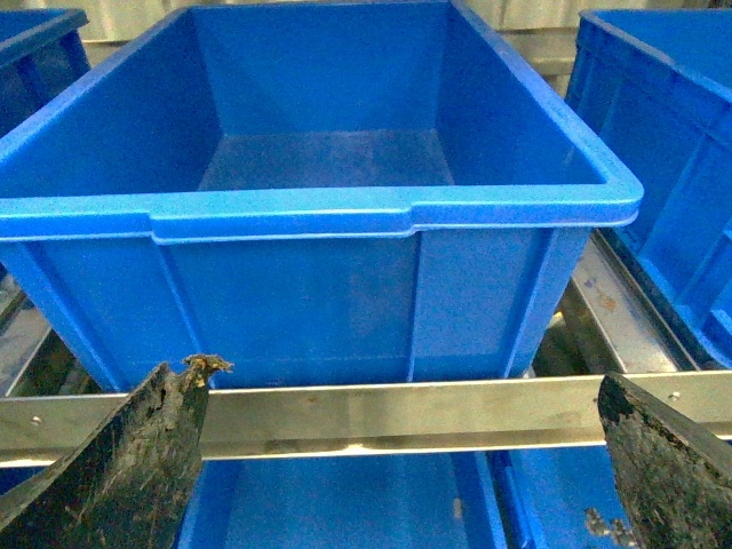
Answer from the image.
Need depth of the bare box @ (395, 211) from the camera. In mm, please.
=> 204 mm
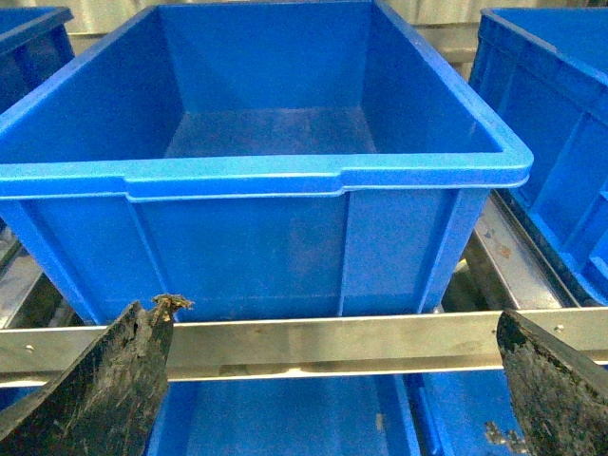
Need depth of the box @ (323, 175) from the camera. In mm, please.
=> 204 mm
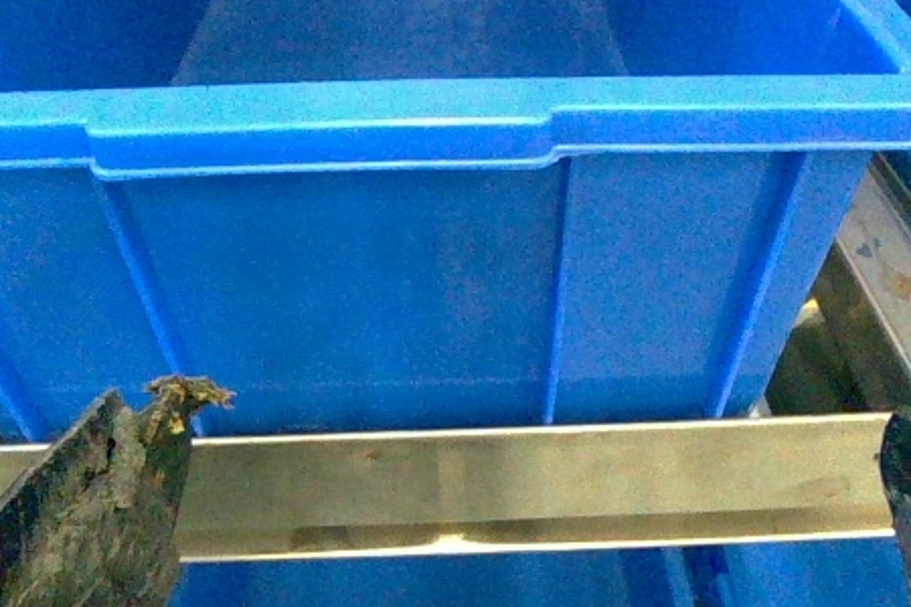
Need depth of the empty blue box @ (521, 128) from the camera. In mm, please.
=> 205 mm
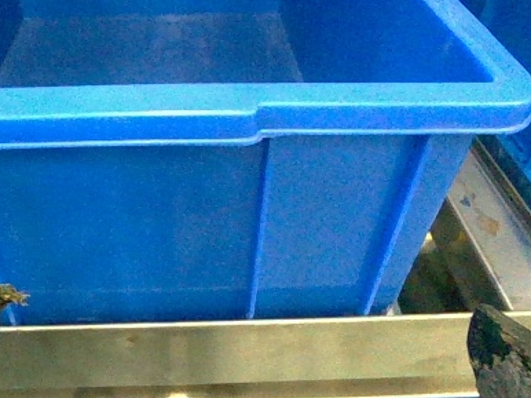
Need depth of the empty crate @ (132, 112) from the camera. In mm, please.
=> 203 mm
